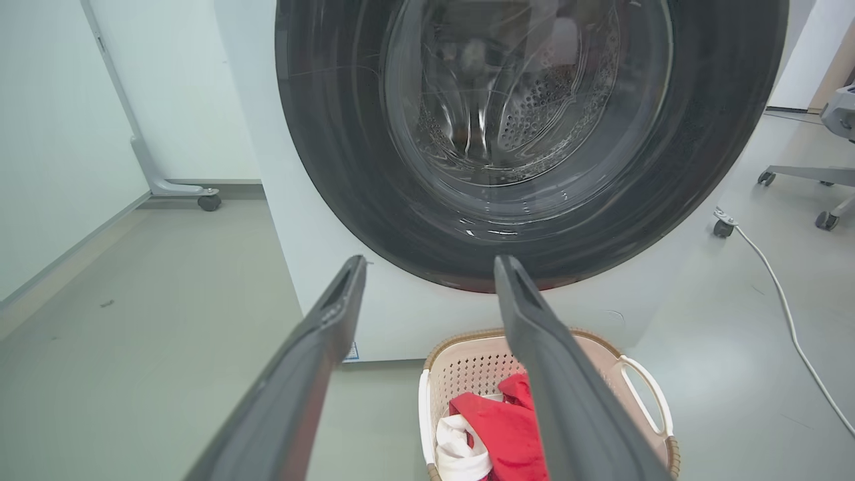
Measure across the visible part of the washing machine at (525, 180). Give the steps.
Physical size ~ 54.0 cm
Edges: (263, 180), (723, 180)
Size in the image = 723 - 263 = 460 px
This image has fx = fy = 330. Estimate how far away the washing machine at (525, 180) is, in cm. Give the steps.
Depth = focal length * physical size / size in the image = 330 * 54.0 / 460 = 38.7 cm
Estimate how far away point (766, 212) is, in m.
1.136
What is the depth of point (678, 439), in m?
0.515
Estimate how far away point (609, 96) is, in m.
0.373
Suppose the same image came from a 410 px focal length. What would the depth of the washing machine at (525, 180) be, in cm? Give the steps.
Depth = focal length * physical size / size in the image = 410 * 54.0 / 460 = 48.1 cm
